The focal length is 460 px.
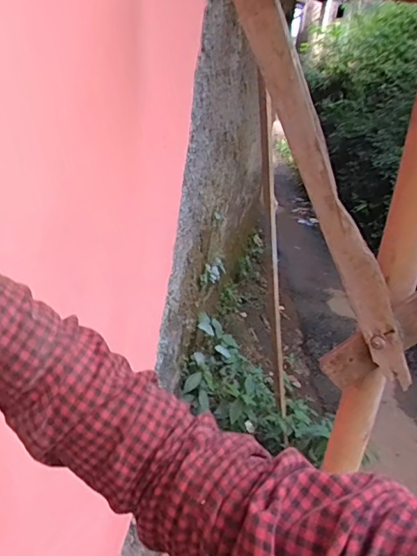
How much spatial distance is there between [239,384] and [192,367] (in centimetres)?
29.5

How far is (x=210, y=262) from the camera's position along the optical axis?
1.920 m

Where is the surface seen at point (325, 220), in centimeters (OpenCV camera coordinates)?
(15.0, -7.4, 59.8)

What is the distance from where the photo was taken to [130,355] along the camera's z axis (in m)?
1.197

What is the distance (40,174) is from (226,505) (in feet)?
2.249

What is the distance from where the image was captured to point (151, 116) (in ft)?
2.562

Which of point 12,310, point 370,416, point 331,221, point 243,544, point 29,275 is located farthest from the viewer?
point 29,275

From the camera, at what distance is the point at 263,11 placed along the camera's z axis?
0.545 m

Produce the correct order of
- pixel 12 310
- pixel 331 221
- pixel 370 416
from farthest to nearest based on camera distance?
pixel 370 416 → pixel 331 221 → pixel 12 310

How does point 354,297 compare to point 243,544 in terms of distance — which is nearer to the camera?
point 243,544

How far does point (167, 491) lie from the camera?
0.991 feet

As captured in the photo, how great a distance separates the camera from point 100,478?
311mm

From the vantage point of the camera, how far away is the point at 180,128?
0.961 meters

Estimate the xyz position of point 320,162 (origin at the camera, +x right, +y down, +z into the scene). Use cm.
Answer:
(13.9, -14.4, 57.9)

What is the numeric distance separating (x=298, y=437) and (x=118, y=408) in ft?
5.221

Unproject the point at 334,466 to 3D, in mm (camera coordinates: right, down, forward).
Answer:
(214, 320, 827)

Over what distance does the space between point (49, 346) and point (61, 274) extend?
0.703 meters

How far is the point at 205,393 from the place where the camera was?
1772mm

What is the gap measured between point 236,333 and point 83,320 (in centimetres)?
180.6

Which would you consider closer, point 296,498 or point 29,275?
point 296,498

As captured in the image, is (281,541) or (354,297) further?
(354,297)

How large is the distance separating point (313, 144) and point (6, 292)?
0.427 meters

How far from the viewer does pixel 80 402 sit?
0.287 meters
